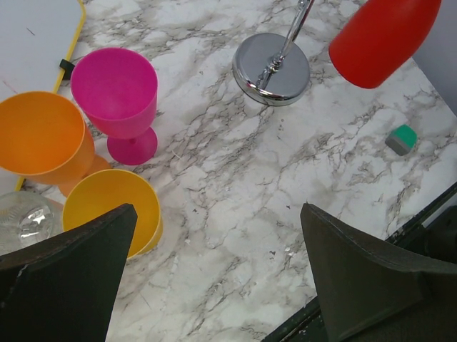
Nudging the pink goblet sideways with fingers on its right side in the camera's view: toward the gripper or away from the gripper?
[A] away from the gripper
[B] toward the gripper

A

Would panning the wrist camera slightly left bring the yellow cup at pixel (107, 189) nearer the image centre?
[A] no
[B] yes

B

